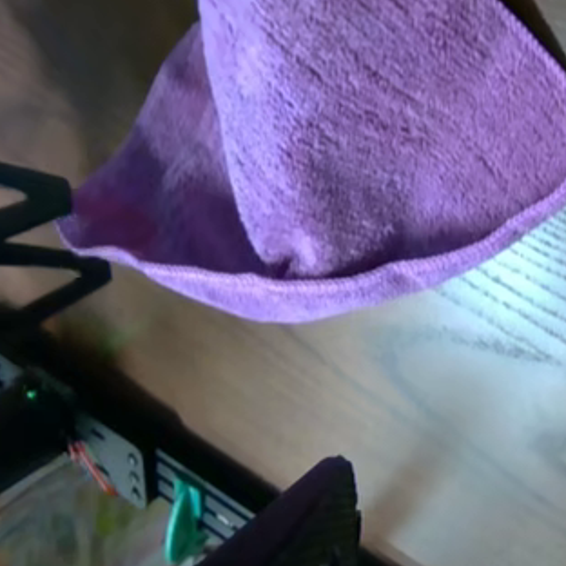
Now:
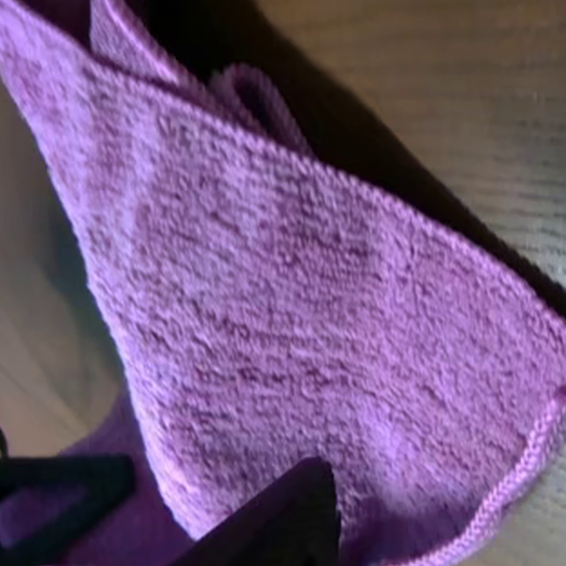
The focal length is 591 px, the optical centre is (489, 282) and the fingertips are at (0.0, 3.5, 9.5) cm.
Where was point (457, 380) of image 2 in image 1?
[512, 155]
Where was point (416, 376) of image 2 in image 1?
[477, 149]
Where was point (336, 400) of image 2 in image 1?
[409, 155]
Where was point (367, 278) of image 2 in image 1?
[478, 73]
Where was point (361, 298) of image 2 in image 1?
[466, 85]
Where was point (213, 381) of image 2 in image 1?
[346, 114]
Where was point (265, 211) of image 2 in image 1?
[435, 5]
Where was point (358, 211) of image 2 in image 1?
[495, 26]
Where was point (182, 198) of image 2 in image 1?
out of view
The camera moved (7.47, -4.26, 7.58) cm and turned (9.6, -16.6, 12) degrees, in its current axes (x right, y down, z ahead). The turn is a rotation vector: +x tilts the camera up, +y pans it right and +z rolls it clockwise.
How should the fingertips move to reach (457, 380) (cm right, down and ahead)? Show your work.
Match in image 1: (512, 155)
Lens distortion: small
With the camera's turn undone = (512, 155) rotated by (-9.6, 16.6, -12) degrees = (669, 232)
Shift in x = 669 - 457 = 212 px
Pixels from centre = 669 - 489 = 180 px
Depth = (focal length × move right - pixels from centre × move ahead) / shift = (591 × 7.47 - 180 × 7.58) / 212 = (4414.77 - 1364.4) / 212 = 3050.37 / 212 = 14.4 cm
Right of the camera = (x - centre x) × depth / focal length = (457 - 489) × 14.4 / 591 = -0.8 cm
Down from the camera = (y - centre y) × depth / focal length = (380 - 282) × 14.4 / 591 = 2.4 cm
From the fingertips = (right, down, depth) - fingertips = (-0.8, 2.4, 14.4) - (0.0, 3.5, 9.5) = (-0.8, -1.1, 4.9) cm
Between the fingers? no
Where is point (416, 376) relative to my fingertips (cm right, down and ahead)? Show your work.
Match in image 1: (477, 149)
Lens distortion: small
With the camera's turn undone = (477, 149) rotated by (-9.6, 16.6, -12) degrees = (632, 235)
Shift in x = 632 - 416 = 216 px
Pixels from centre = 632 - 489 = 143 px
Depth = (focal length × move right - pixels from centre × move ahead) / shift = (591 × 7.47 - 143 × 7.58) / 216 = (4414.77 - 1083.94) / 216 = 3330.83 / 216 = 15.4 cm
Right of the camera = (x - centre x) × depth / focal length = (416 - 489) × 15.4 / 591 = -1.9 cm
Down from the camera = (y - centre y) × depth / focal length = (376 - 282) × 15.4 / 591 = 2.4 cm
From the fingertips = (right, down, depth) - fingertips = (-1.9, 2.4, 15.4) - (0.0, 3.5, 9.5) = (-1.9, -1.1, 5.9) cm
Between the fingers? no
